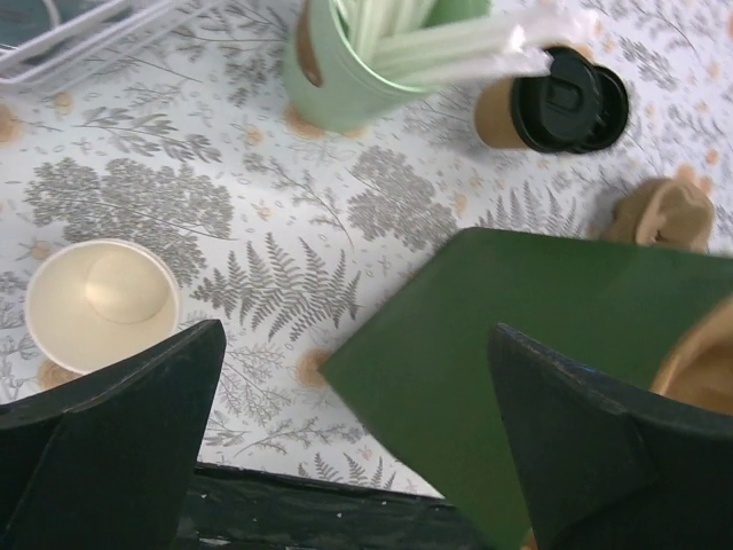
> Quick one: in the image, is the cup right of the green paper bag at pixel <609, 304> or left of it?
Left
> Can you tell me whether moving the gripper 9.1 cm forward would bring its fingertips beyond the green paper bag at pixel <609, 304>? (yes/no)
Yes
